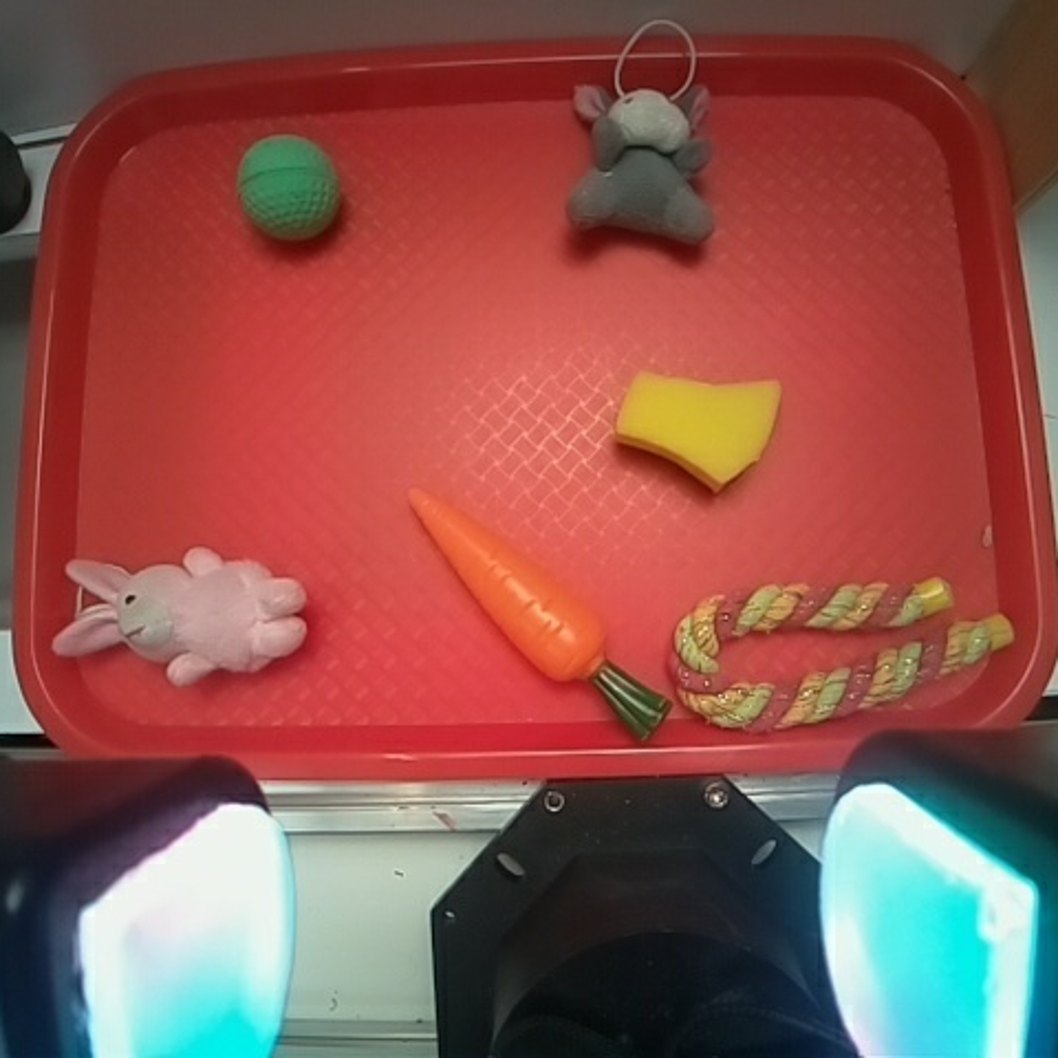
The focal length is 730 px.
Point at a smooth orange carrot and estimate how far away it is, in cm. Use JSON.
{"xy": [519, 589], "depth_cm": 27.4}
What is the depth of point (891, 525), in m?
0.292
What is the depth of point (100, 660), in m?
0.297
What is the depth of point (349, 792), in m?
0.287
